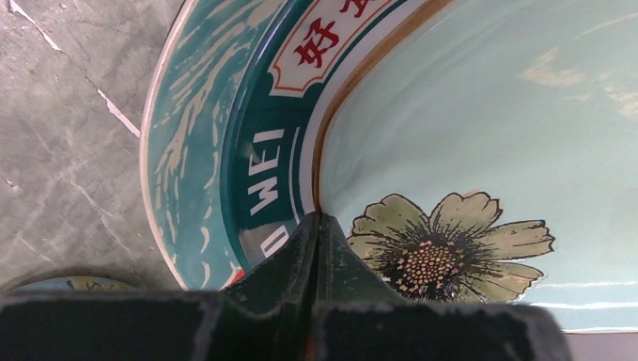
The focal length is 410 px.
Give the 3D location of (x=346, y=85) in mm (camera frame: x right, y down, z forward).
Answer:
(9, -31, 133)

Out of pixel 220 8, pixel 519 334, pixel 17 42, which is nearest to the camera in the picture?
pixel 519 334

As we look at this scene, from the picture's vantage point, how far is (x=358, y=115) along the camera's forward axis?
141 mm

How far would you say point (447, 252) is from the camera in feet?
0.60

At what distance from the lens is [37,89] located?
0.14 m

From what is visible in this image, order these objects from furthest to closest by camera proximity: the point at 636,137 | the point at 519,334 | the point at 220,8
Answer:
the point at 636,137, the point at 220,8, the point at 519,334

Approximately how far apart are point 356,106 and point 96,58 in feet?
0.29

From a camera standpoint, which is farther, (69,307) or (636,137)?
(636,137)

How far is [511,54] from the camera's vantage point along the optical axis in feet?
0.46

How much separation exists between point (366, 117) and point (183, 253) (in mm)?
82

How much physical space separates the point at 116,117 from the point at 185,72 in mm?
53

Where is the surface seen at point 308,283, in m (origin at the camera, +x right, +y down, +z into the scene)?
(-0.002, 0.021, 0.085)

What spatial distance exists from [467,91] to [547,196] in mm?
71

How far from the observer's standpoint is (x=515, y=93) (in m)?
0.15

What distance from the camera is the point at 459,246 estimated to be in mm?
184

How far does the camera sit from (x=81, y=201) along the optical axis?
0.17m

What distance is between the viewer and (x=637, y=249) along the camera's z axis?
191 mm

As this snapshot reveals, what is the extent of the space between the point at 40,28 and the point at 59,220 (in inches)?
2.99

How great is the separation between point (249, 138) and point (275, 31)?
0.03m

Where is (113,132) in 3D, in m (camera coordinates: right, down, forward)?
(-0.077, -0.018, 0.154)

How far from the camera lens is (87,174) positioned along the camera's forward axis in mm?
161

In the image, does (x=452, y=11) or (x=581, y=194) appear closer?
(x=452, y=11)

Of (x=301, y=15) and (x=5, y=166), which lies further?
(x=5, y=166)
